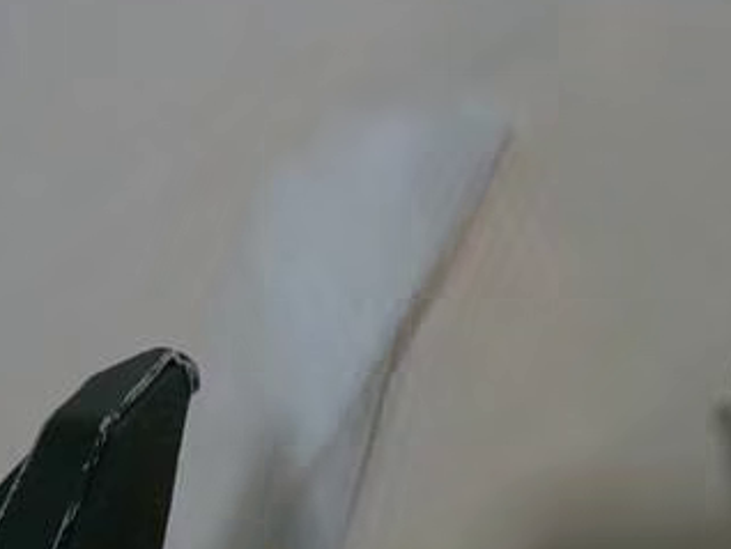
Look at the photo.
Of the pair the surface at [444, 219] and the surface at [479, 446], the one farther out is the surface at [444, 219].
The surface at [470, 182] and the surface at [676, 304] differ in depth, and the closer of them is the surface at [676, 304].
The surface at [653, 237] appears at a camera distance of 14 cm.
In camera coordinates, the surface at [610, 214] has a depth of 15 cm.
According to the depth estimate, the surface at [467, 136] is 17 cm from the camera.
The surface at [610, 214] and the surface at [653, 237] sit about 1 cm from each other.
